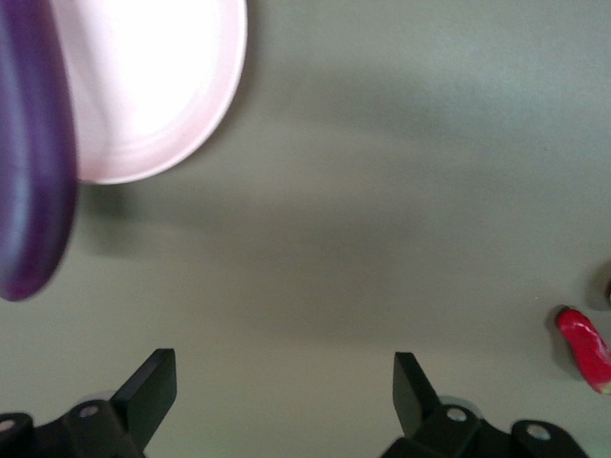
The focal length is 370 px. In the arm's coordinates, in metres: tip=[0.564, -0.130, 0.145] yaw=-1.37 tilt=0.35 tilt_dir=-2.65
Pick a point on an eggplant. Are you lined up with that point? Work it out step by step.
Eggplant: at (39, 181)
Where the gripper would land: (275, 234)
Error right in the picture ≈ -0.130 m
Error up in the picture ≈ 0.069 m
Picture right, in the arm's axes = (cos(yaw), sin(yaw)) = (cos(-1.37), sin(-1.37)) = (0.199, -0.980)
Picture up, in the arm's axes = (-sin(yaw), cos(yaw)) = (0.980, 0.199)
Move = error right · picture right + error up · picture up = -0.130 · (0.199, -0.980) + 0.069 · (0.980, 0.199) = (0.042, 0.141) m
New position = tip + move = (0.564, -0.130) + (0.042, 0.141) = (0.606, 0.011) m
Distance to move = √(0.042² + 0.141²) = 0.147 m
Lined up (within 0.02 m)? 0.147 ≥ 0.02, so no
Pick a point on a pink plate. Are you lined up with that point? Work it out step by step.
Pink plate: at (154, 64)
Where the gripper would land: (275, 234)
Error right in the picture ≈ -0.071 m
Error up in the picture ≈ 0.128 m
Picture right, in the arm's axes = (cos(yaw), sin(yaw)) = (cos(-1.37), sin(-1.37)) = (0.199, -0.980)
Picture up, in the arm's axes = (-sin(yaw), cos(yaw)) = (0.980, 0.199)
Move = error right · picture right + error up · picture up = -0.071 · (0.199, -0.980) + 0.128 · (0.980, 0.199) = (0.111, 0.095) m
New position = tip + move = (0.564, -0.130) + (0.111, 0.095) = (0.675, -0.035) m
Distance to move = √(0.111² + 0.095²) = 0.146 m
Lined up (within 0.02 m)? 0.146 ≥ 0.02, so no
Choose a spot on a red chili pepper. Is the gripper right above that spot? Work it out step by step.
Red chili pepper: at (590, 350)
Where the gripper would land: (275, 234)
Error right in the picture ≈ 0.303 m
Error up in the picture ≈ -0.137 m
Picture right, in the arm's axes = (cos(yaw), sin(yaw)) = (cos(-1.37), sin(-1.37)) = (0.199, -0.980)
Picture up, in the arm's axes = (-sin(yaw), cos(yaw)) = (0.980, 0.199)
Move = error right · picture right + error up · picture up = 0.303 · (0.199, -0.980) + (-0.137) · (0.980, 0.199) = (-0.074, -0.324) m
New position = tip + move = (0.564, -0.130) + (-0.074, -0.324) = (0.490, -0.454) m
Distance to move = √((-0.074)² + (-0.324)²) = 0.332 m
Lined up (within 0.02 m)? 0.332 ≥ 0.02, so no
